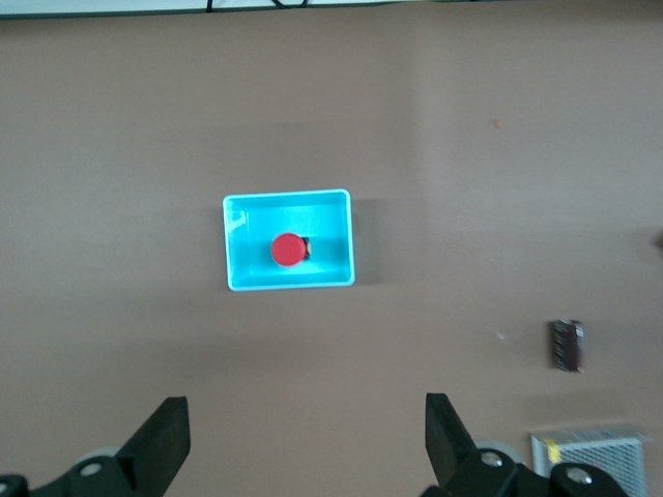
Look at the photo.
### In the real world, how wide is the red button @ (288, 245) (centimetres)?
3.8

### How far away does the red button @ (288, 245) sit from the point where this was shot (centimetres)?
44.6

